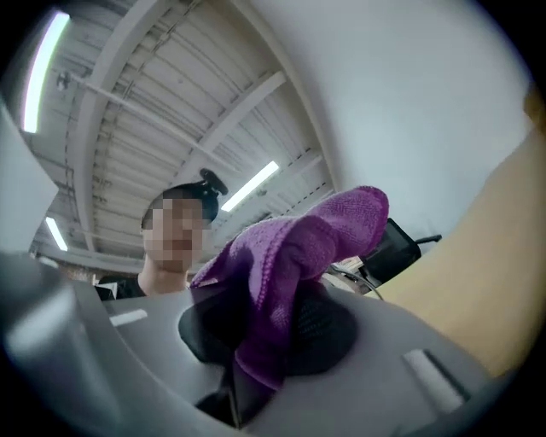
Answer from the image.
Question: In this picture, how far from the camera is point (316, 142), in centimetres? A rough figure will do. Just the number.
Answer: 218

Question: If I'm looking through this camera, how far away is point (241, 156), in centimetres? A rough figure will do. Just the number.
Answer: 204

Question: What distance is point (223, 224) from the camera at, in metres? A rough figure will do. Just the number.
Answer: 3.50

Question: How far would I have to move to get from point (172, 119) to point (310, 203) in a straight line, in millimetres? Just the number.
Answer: 3955

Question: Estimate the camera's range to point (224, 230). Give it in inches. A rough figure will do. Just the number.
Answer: 138

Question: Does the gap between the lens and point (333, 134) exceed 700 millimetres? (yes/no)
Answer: yes

